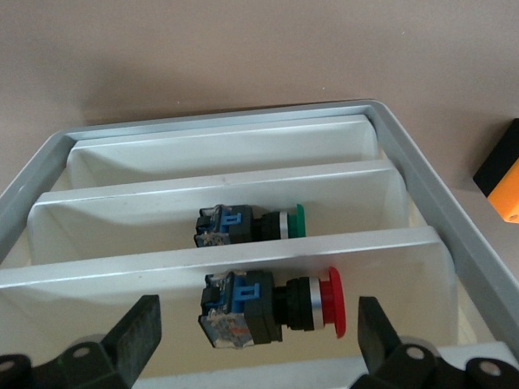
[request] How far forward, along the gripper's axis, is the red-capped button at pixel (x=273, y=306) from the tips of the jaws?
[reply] 16 millimeters
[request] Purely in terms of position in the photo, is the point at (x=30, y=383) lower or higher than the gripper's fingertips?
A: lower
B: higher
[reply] A
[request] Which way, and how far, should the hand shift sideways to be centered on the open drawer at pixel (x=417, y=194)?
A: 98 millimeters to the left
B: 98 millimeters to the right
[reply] B
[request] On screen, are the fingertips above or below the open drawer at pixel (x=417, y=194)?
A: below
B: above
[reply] A
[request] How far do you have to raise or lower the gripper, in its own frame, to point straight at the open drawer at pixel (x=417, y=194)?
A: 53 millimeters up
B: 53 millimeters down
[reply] A
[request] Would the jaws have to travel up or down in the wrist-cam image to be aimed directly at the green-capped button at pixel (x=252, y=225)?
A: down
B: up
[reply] B
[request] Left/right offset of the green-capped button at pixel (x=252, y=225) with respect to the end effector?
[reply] 10 millimeters to the left
